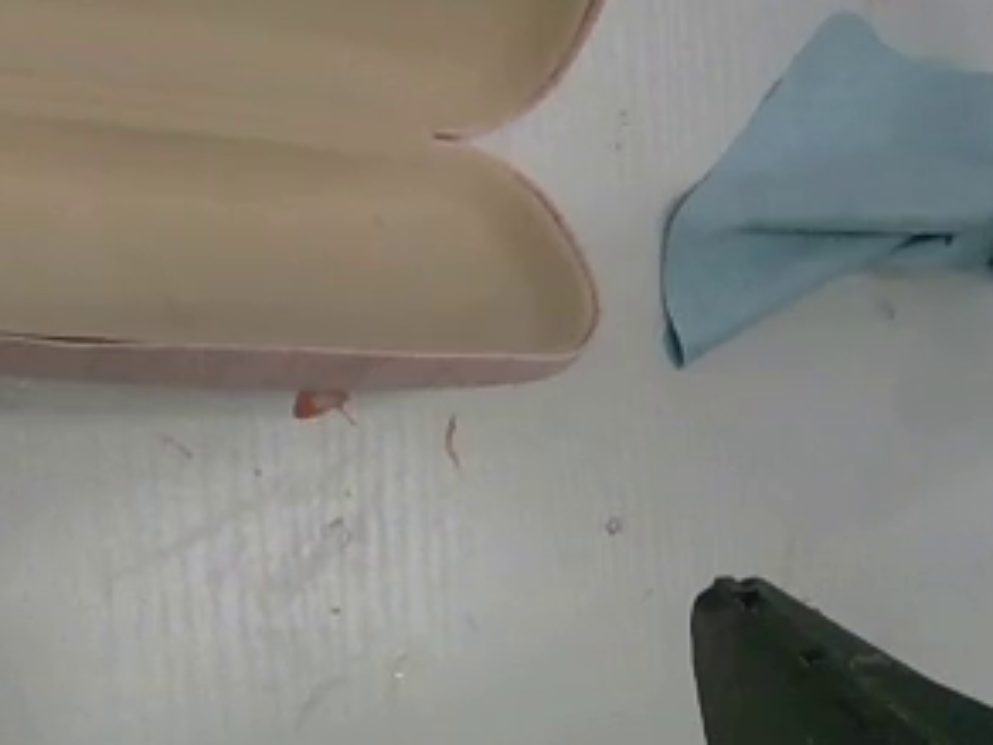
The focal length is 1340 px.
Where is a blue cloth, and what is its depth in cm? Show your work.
Pixel: (879, 154)
Edges: (833, 21), (915, 266)
Size in pixels = √((915 - 833)² + (266 - 21)²) = 258 px
Real size ≈ 7.0 cm
Distance = focal length · real size / size in pixels = 1340 · 7.0 / 258 = 36.4 cm
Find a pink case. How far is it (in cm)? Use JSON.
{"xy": [168, 15], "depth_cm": 25.4}
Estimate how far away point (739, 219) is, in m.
0.34
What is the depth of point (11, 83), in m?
0.24
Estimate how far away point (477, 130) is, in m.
0.28
